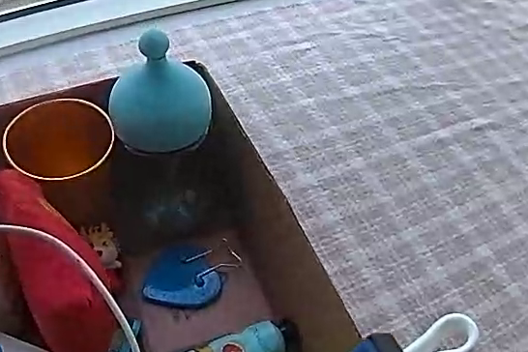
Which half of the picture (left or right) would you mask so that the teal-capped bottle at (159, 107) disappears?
Left.
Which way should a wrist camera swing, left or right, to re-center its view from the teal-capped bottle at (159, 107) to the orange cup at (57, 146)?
Left.
